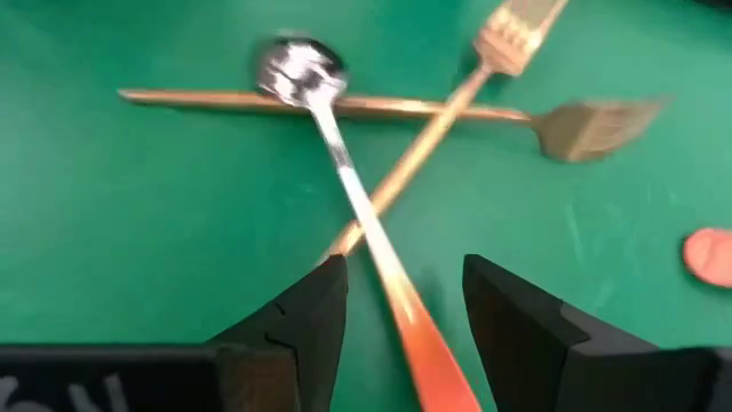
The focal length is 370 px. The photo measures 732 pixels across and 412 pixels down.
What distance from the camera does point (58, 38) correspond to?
0.432ft

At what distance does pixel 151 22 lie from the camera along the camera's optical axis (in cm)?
13.9

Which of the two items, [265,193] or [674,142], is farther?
[674,142]

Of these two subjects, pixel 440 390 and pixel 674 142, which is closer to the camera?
pixel 440 390

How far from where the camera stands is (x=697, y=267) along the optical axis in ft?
0.43

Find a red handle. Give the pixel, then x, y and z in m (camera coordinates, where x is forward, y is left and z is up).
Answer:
(430,354), at (0.100, -0.016, -0.040)

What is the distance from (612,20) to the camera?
0.17 metres

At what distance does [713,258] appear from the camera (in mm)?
132

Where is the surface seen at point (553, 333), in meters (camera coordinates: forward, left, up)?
(0.063, -0.031, -0.021)

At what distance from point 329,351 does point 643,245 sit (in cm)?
11.8

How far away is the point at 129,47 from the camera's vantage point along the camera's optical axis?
0.439 ft

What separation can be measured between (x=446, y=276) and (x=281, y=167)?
0.06 metres

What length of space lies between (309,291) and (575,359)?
51 mm

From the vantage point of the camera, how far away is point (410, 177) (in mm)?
124

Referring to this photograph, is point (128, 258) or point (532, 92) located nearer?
point (128, 258)

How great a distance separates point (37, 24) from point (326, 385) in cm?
16.0

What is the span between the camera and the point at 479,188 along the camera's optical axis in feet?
0.43

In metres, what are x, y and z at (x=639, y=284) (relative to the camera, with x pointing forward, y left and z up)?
(0.126, -0.091, -0.026)
